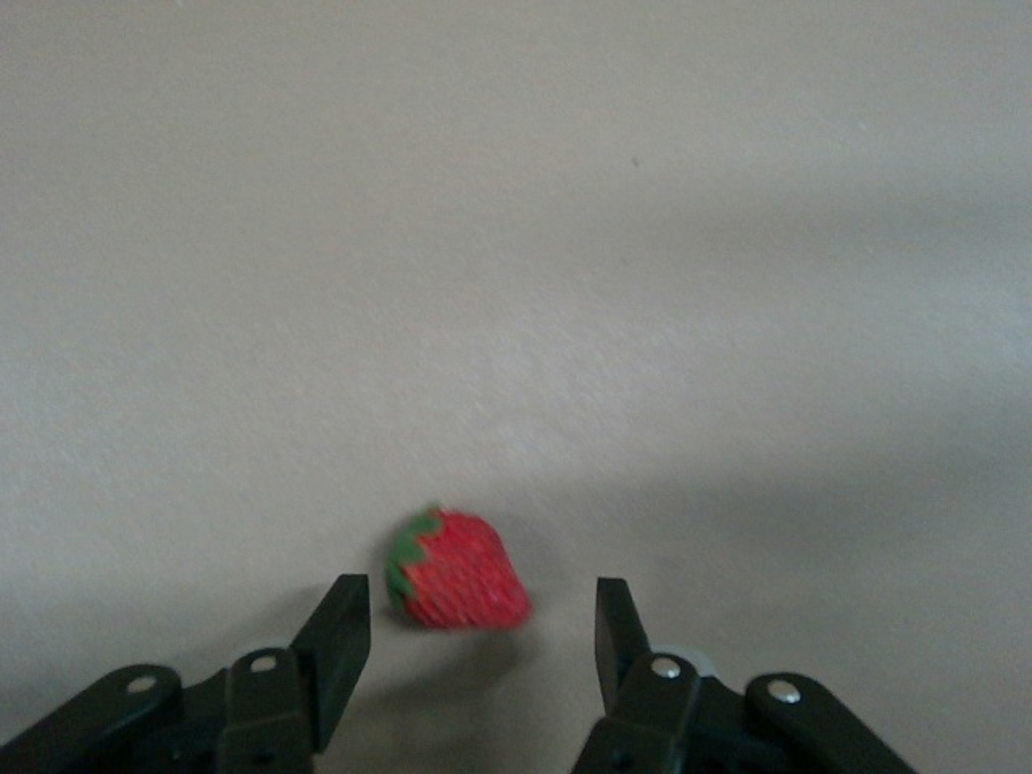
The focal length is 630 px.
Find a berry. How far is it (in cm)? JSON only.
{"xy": [457, 570], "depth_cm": 16.5}
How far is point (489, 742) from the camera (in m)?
0.17
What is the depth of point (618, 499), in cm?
19.2
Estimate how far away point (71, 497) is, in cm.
15.7
